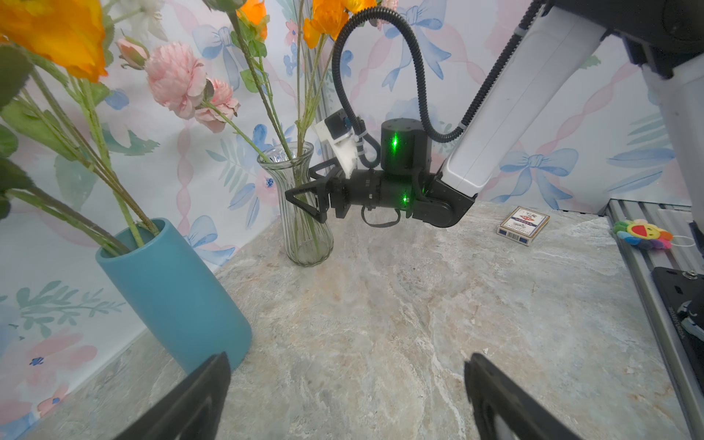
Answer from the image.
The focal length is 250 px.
How big is the sideways gap from the hand to the blue vase at 162,278, and which way in cm? No need to be exact.
Answer: 20 left
Up-down offset from the TCP line to the stem at 206,104, per the wrist camera in cm? No need to be exact.
Answer: 8 up
How much left-right adjustment before the fingers are lined up with the stem at 206,104 in cm? No need to be exact.
Answer: 17 left
What distance along the pointing axis separates the jaws from the blue vase at 162,278 in cm? No need to be exact. Number only.
Answer: 16
Work out how far the stem at 206,104 is from the camera's viewpoint. Use cm. No need to be exact. Number only.
Answer: 30
